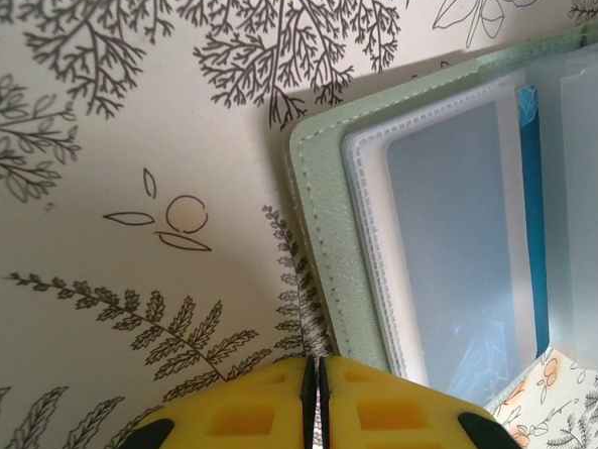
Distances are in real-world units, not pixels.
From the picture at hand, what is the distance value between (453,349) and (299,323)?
1.72 inches

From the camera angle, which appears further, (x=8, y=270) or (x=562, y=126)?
(x=562, y=126)

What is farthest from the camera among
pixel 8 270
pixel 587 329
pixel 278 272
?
pixel 587 329

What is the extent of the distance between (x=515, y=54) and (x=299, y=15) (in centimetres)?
6.3

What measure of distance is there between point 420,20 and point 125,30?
0.064m

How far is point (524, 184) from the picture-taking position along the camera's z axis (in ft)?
0.340

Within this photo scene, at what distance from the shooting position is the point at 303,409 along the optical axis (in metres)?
0.066

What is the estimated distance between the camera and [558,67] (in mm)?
96

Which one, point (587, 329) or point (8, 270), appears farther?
point (587, 329)

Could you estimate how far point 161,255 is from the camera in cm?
7.2

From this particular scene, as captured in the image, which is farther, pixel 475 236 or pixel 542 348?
pixel 542 348

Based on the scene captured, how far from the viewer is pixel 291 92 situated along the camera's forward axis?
7.8cm

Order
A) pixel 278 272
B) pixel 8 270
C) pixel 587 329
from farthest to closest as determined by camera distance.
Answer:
pixel 587 329
pixel 278 272
pixel 8 270

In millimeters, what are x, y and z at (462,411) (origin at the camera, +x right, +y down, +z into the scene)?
(27, 30, 63)

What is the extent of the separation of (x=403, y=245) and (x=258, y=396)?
0.142 ft

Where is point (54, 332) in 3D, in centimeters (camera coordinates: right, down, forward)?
(-4.1, 1.8, 6.6)

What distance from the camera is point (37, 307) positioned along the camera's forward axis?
0.064 metres

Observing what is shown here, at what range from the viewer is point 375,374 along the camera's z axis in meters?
0.077

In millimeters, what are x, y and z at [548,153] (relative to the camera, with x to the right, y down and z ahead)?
(67, -19, 104)

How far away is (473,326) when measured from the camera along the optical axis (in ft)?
0.341

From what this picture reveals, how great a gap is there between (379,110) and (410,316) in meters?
0.048

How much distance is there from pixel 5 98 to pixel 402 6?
0.255 ft

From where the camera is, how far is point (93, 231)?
2.58 inches
